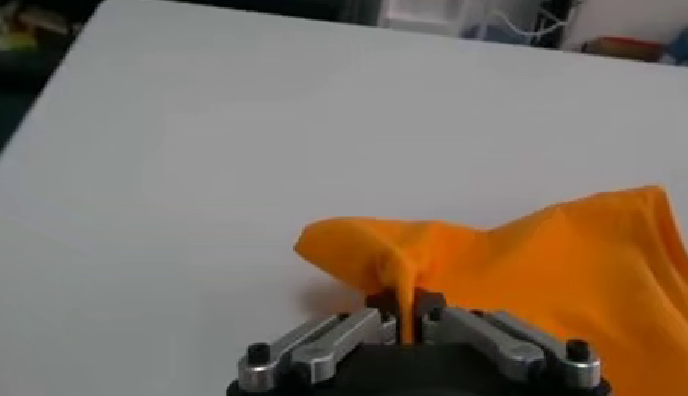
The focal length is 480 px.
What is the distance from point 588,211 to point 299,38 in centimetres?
35.7

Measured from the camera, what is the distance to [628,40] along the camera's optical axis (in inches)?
82.21

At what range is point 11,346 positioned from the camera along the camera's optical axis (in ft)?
0.780

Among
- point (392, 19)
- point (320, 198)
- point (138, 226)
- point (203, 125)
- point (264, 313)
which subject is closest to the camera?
point (264, 313)

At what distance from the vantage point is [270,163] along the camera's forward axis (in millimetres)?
364

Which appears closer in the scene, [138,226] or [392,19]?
[138,226]

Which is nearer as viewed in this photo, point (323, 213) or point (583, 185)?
point (323, 213)

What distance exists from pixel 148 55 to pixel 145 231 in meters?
0.222

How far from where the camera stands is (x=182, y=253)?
29.2 cm

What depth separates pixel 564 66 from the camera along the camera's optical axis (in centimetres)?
59.1

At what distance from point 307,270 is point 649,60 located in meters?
2.413

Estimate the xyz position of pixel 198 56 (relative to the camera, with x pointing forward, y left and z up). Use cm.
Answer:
(46.4, 13.7, 13.4)

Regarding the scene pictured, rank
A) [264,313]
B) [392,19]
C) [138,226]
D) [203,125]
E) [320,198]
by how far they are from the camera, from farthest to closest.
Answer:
[392,19]
[203,125]
[320,198]
[138,226]
[264,313]

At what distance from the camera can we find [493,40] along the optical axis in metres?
1.782

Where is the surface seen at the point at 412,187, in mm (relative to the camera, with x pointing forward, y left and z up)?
(368, -53, 8)

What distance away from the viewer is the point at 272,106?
1.377 ft

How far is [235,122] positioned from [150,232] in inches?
5.07

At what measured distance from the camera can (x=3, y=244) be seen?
0.914ft

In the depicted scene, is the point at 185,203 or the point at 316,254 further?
the point at 185,203

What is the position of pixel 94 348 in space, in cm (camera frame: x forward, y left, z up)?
(24.2, 12.0, -7.2)

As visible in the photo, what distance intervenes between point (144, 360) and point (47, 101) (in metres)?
0.241

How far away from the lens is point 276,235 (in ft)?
1.025

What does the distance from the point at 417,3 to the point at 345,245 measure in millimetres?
1439
